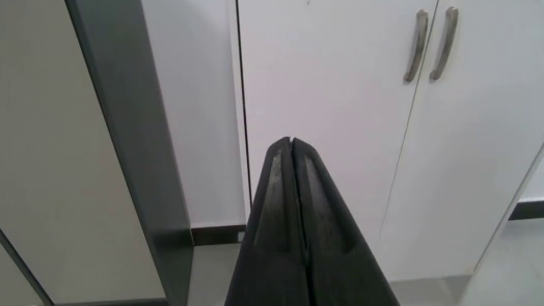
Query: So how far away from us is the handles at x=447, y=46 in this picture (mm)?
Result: That's 407 mm.
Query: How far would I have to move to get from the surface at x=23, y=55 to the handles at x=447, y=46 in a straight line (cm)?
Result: They're about 48.3 cm apart.
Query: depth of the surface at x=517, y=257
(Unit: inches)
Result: It's 34.2 in away.
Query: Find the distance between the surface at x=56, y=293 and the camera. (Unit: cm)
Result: Looks like 62.0 cm.
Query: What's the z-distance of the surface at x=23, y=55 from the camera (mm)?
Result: Depth: 380 mm.
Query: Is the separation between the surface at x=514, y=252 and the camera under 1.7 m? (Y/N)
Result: Y
